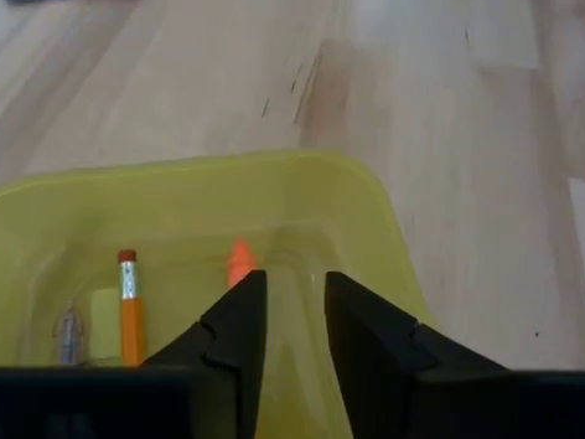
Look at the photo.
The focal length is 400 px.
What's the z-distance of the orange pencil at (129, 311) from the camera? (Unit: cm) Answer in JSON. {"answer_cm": 13.6}
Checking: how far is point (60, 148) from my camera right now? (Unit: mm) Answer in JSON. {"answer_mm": 174}
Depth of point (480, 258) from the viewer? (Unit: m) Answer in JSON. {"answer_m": 0.187}
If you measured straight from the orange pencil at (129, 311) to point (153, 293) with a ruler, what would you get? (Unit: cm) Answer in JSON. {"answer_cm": 1.3}
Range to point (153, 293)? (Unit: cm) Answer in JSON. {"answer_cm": 14.7}
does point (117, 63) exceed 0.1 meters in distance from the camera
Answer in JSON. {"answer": true}
